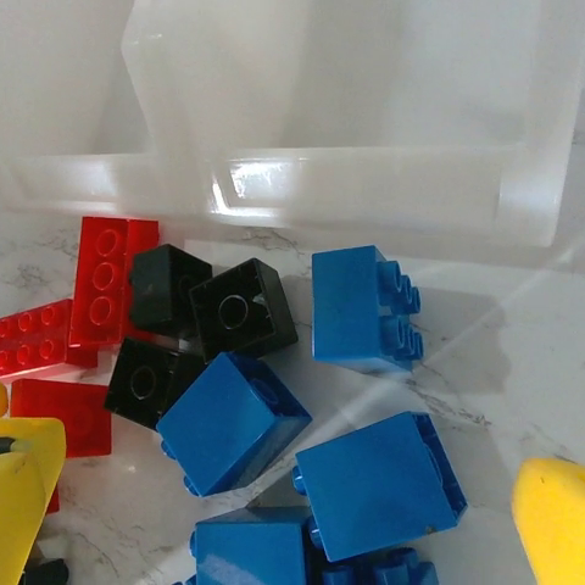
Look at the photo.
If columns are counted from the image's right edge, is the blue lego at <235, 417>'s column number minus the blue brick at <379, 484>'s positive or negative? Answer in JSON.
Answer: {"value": "positive"}
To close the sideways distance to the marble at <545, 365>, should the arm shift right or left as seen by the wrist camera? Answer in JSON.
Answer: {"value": "right"}
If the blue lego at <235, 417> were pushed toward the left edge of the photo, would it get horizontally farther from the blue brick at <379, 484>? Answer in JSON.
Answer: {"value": "yes"}
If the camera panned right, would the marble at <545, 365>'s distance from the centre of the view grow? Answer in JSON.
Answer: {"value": "no"}
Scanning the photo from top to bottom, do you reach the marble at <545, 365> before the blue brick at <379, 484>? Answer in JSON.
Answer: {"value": "yes"}
